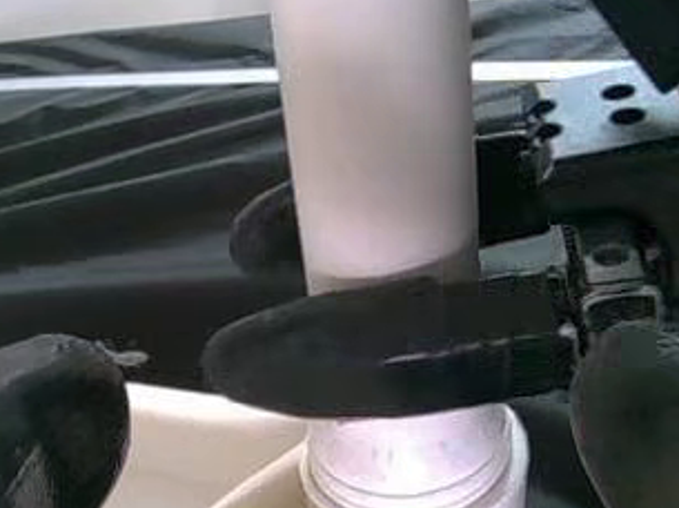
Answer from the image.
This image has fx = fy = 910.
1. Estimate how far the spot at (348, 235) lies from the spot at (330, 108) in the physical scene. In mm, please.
My estimate is 24 mm.
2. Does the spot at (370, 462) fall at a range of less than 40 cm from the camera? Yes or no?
Yes.
